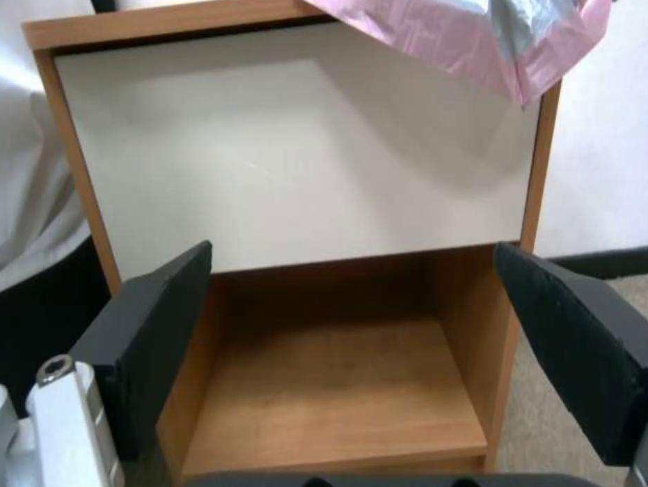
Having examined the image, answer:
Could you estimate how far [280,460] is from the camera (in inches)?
16.05

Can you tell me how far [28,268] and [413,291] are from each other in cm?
52.7

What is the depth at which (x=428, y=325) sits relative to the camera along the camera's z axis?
550 mm

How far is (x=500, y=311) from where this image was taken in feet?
1.152

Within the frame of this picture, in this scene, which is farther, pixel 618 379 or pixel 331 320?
pixel 331 320

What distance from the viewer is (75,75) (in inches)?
9.41

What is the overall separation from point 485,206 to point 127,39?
11.17 inches

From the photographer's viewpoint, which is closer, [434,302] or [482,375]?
[482,375]

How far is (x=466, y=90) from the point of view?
250 mm

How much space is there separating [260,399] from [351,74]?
1.175 feet

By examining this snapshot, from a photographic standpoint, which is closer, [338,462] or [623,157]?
[338,462]

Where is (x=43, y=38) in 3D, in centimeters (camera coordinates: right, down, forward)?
(-18.5, -10.1, 22.0)

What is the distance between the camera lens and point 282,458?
16.15 inches

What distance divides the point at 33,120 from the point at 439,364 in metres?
0.514

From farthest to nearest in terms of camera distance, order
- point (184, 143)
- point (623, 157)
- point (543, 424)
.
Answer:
point (623, 157) → point (543, 424) → point (184, 143)

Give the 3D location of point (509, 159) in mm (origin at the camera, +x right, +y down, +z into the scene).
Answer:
(148, -50, 270)

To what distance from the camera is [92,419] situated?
65mm

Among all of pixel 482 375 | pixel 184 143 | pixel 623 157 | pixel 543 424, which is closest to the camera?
pixel 184 143

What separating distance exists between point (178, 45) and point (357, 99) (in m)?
0.129

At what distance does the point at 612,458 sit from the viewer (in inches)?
3.00

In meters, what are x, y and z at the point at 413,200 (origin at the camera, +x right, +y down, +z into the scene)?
(0.073, -0.027, 0.281)

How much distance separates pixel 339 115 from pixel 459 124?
0.092 metres

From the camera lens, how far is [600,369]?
7.7 centimetres
